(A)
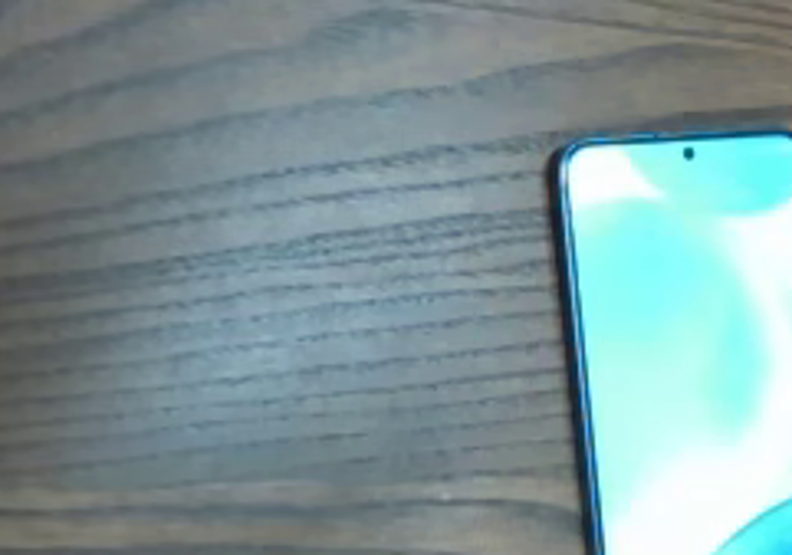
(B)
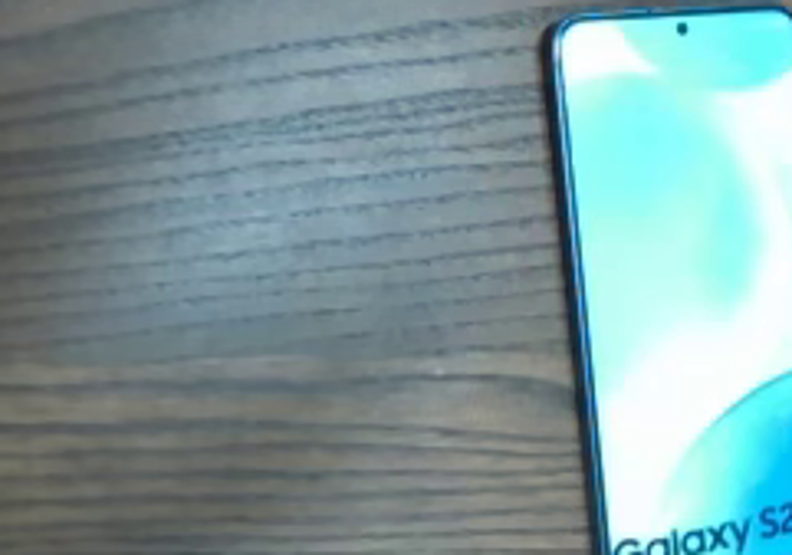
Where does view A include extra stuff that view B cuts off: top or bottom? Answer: top
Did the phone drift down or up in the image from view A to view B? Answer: up
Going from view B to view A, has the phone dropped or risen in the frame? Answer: dropped
